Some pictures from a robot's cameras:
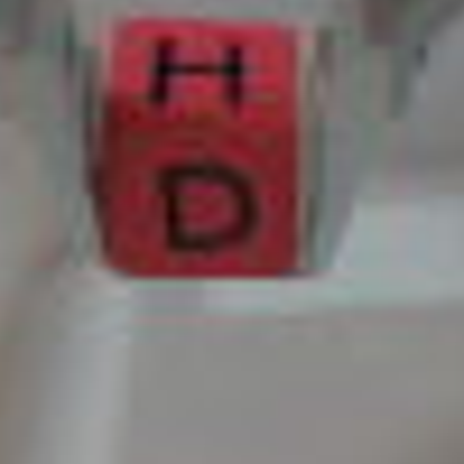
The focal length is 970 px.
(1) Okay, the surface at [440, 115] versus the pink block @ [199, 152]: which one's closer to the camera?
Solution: pink block @ [199, 152]
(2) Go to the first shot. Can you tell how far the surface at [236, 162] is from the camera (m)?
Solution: 0.164
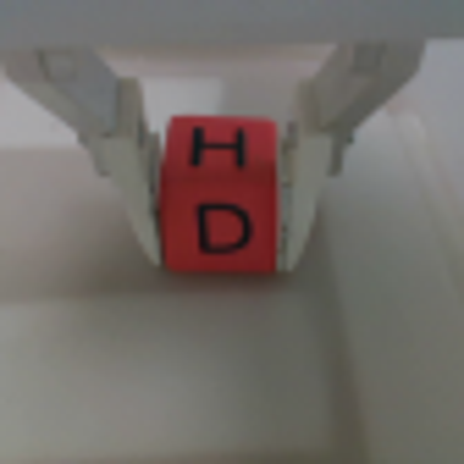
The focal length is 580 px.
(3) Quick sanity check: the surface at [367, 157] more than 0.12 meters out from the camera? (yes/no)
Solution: yes
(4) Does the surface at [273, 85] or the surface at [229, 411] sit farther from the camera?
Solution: surface at [273, 85]
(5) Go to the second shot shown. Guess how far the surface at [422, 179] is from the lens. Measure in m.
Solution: 0.195
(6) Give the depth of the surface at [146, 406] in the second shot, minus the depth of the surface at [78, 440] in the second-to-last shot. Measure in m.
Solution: -0.146
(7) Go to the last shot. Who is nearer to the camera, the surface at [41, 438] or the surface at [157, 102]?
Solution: surface at [41, 438]
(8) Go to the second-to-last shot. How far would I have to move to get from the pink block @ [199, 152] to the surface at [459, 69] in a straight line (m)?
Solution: 0.162
